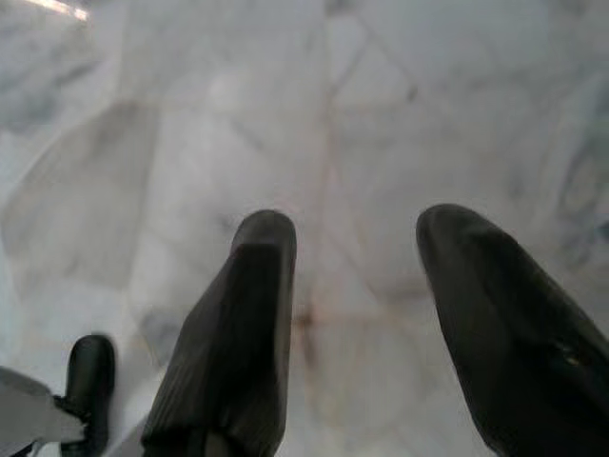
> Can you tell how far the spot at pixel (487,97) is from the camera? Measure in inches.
Around 32.9 in.
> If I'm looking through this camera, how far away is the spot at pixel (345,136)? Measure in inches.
Around 28.3 in.
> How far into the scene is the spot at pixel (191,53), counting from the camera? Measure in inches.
Around 28.7 in.
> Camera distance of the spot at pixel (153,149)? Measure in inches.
Around 27.5 in.
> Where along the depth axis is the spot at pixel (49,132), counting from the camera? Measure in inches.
Around 27.4 in.
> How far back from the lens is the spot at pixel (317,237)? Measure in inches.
Around 27.1 in.
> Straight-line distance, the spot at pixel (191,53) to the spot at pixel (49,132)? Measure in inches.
Around 11.7 in.
